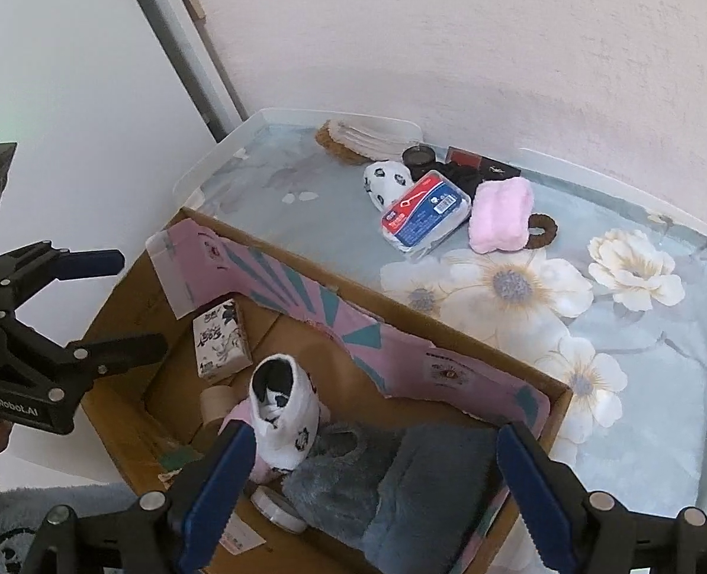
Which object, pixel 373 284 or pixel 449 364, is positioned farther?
pixel 373 284

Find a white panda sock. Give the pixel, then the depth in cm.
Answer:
(285, 415), 18.7 cm

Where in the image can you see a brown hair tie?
(542, 232)

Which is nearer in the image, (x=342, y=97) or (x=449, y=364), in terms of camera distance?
(x=449, y=364)

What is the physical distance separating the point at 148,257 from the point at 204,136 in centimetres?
28.0

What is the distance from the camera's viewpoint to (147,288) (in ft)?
0.89

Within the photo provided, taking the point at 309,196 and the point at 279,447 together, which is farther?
the point at 309,196

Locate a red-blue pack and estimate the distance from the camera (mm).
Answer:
(427, 214), 293 mm

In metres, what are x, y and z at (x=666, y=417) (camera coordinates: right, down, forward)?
(0.226, 0.087, 0.176)

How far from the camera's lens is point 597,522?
54mm

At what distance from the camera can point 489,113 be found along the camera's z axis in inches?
12.22

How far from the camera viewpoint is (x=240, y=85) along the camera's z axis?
0.44m

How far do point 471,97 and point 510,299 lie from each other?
202mm

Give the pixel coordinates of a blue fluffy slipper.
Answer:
(409, 486)

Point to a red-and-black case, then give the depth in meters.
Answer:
(483, 164), 0.339 meters

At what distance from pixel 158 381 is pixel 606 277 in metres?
0.40

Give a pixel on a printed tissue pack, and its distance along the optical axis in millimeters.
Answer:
(222, 341), 277 millimeters

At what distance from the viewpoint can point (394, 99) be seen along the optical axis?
1.185 feet

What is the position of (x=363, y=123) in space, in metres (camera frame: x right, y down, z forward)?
(0.010, -0.192, 0.397)

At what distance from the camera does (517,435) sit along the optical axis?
3.59 inches

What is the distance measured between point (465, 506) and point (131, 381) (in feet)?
0.90

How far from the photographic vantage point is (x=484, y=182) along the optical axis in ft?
1.00

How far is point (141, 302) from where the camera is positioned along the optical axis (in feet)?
0.88
